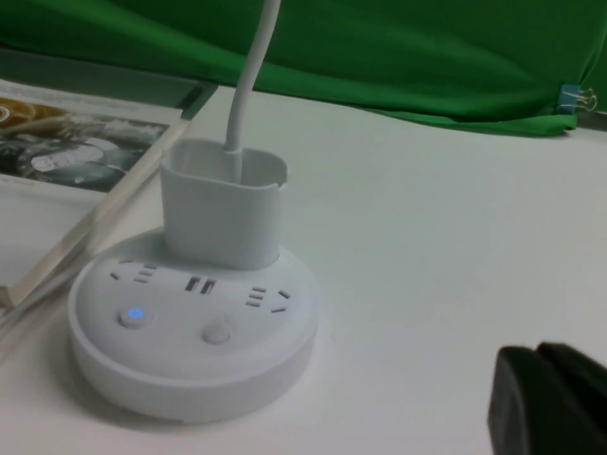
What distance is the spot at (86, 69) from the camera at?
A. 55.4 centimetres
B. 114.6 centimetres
A
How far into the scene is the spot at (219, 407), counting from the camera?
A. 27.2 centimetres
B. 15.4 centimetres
A
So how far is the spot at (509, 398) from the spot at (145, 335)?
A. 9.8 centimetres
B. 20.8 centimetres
B
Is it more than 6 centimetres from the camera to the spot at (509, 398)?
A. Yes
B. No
A
